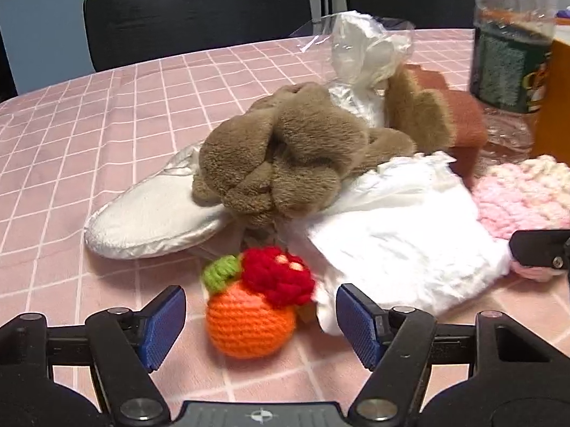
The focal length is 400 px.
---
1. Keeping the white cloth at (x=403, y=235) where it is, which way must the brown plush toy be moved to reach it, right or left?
right
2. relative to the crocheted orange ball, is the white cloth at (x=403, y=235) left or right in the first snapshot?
right
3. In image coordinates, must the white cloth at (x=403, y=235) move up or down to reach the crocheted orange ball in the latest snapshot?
down
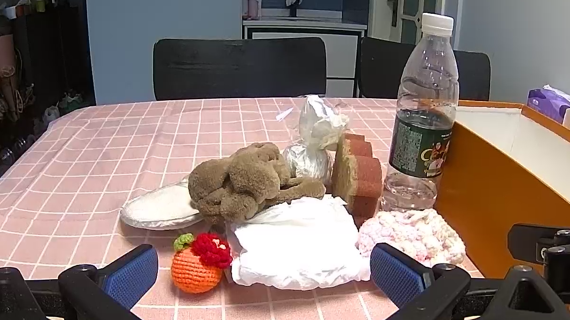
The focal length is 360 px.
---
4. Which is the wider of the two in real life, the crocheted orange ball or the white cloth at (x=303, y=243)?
the white cloth
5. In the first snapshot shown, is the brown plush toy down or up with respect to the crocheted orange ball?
up
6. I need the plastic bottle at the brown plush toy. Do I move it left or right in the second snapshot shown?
left
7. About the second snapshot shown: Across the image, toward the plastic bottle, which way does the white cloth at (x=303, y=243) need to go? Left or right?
right
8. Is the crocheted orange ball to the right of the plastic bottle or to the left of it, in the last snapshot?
left
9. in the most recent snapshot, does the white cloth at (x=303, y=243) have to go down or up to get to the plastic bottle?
up
